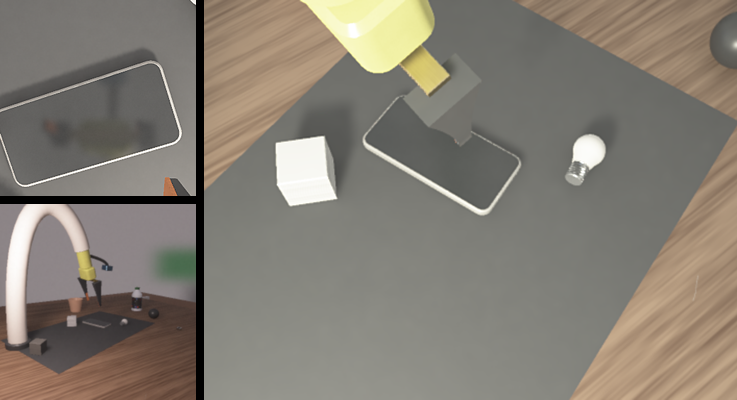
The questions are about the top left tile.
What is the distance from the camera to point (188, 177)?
10.32 inches

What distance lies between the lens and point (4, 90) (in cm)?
26.3

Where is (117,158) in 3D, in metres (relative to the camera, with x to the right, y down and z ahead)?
(0.016, 0.048, 0.255)

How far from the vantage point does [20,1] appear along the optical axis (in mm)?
257

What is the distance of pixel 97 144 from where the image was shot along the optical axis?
0.836ft

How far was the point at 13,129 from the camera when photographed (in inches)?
10.11

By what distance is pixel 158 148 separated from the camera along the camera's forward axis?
0.857 feet

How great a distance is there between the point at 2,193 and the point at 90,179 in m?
0.077

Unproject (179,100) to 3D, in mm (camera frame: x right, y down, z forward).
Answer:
(65, 2, 257)

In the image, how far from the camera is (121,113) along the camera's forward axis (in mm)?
252

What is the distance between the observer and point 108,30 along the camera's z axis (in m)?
0.255

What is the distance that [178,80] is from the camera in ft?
0.841

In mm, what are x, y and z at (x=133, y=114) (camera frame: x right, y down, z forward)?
(28, 13, 252)
